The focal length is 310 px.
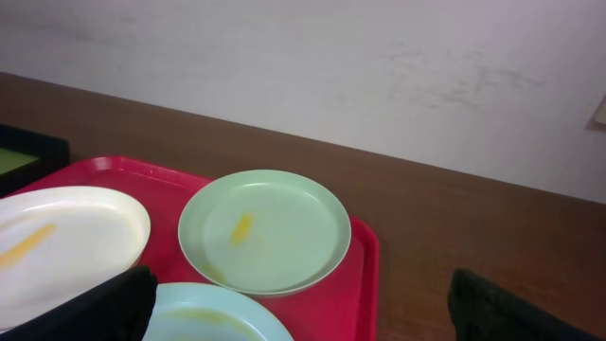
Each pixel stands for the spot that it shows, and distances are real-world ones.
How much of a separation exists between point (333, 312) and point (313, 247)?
7.6 cm

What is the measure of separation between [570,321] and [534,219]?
0.674ft

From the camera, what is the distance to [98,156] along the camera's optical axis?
46.9 centimetres

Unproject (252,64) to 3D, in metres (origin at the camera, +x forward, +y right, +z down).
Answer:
(0.600, -0.094, -0.204)

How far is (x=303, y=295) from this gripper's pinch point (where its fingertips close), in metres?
0.221

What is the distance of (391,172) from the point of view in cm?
55.3

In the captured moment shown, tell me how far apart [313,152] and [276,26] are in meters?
0.240

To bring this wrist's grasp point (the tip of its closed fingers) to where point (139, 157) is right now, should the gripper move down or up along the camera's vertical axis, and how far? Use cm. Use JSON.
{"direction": "up", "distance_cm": 5.3}

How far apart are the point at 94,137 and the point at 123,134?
4.5cm

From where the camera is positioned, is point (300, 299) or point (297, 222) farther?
point (297, 222)

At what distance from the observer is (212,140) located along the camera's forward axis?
57.4 cm

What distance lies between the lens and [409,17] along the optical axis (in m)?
0.506

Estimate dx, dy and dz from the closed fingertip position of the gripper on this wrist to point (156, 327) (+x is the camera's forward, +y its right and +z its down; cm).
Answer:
(15.1, -11.6, 9.3)

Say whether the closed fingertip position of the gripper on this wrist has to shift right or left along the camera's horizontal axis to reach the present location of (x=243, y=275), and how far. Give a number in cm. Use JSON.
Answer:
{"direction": "left", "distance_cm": 5.6}

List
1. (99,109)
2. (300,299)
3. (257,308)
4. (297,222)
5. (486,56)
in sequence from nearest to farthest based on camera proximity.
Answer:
(257,308) → (300,299) → (297,222) → (486,56) → (99,109)

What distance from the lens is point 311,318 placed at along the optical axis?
0.277m

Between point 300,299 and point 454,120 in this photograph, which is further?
point 454,120

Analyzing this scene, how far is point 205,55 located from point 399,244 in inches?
19.84

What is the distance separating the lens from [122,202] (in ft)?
1.163

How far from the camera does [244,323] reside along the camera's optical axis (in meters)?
0.254

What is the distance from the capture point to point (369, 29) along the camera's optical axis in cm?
52.8

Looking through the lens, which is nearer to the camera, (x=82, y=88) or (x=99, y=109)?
(x=99, y=109)

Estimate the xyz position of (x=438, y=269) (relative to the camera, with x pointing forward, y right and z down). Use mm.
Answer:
(355, 161, 116)

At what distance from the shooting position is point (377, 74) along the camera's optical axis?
556 mm

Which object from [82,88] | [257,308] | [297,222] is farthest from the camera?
[82,88]

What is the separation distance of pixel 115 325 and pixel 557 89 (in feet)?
2.155

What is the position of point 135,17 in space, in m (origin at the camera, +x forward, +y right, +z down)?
(0.612, -0.330, -0.305)
